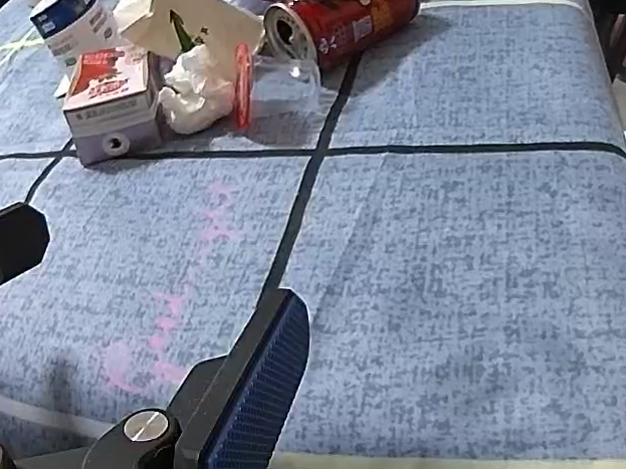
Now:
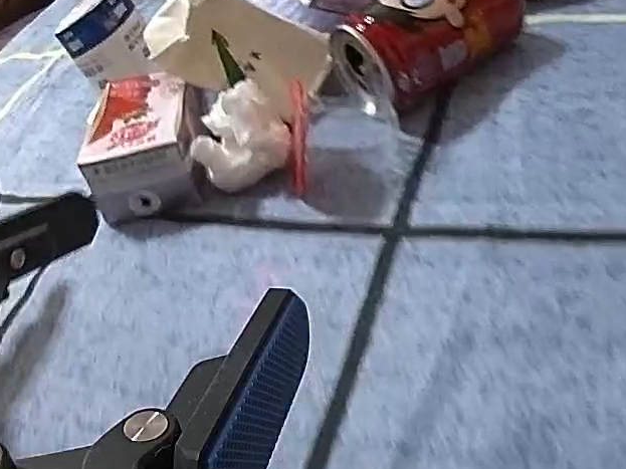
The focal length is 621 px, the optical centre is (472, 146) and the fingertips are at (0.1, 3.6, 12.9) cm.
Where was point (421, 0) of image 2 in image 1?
out of view
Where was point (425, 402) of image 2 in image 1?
[344, 259]
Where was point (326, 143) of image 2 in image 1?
[261, 97]
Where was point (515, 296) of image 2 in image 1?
[410, 188]
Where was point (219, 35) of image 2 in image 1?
[175, 14]
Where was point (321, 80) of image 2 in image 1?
[257, 49]
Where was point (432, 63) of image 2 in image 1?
[346, 33]
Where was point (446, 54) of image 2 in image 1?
[357, 27]
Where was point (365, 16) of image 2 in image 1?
out of view
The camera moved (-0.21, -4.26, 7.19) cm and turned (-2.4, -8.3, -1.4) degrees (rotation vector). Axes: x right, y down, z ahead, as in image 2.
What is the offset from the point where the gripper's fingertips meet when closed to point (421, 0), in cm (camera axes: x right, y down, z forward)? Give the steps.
Match in image 1: out of view, so can't triangulate
Depth by eye ≈ 27.2 cm
Right of the camera = (x - centre x) · depth / focal length = (421 - 472) · 27.2 / 621 = -2.2 cm
Down from the camera = (y - centre y) · depth / focal length = (0 - 146) · 27.2 / 621 = -6.4 cm
From the fingertips = (right, down, depth) - fingertips = (-2.2, -6.4, 27.2) - (0.1, 3.6, 12.9) = (-2.3, -10.0, 14.3) cm
Between the fingers? no
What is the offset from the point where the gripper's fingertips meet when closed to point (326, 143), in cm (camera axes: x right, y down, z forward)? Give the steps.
Match in image 1: (261, 97)
Lens distortion: small
Corrected for the turn = (261, 97) rotated by (2.4, 8.3, 1.4) degrees = (358, 69)
Shift in y = 69 - 143 = -74 px
Pixels from centre = 69 - 146 = -77 px
Depth = (focal length · move down - pixels from centre · move ahead) / shift = (621 · (-4.26) - (-77) · 7.19) / (-74) = (-2645.46 - (-553.63)) / (-74) = -2091.83 / (-74) = 28.3 cm
Right of the camera = (x - centre x) · depth / focal length = (326 - 472) · 28.3 / 621 = -6.7 cm
Down from the camera = (y - centre y) · depth / focal length = (143 - 146) · 28.3 / 621 = -0.1 cm
From the fingertips = (right, down, depth) - fingertips = (-6.7, -0.1, 28.3) - (0.1, 3.6, 12.9) = (-6.8, -3.7, 15.4) cm
Between the fingers? no
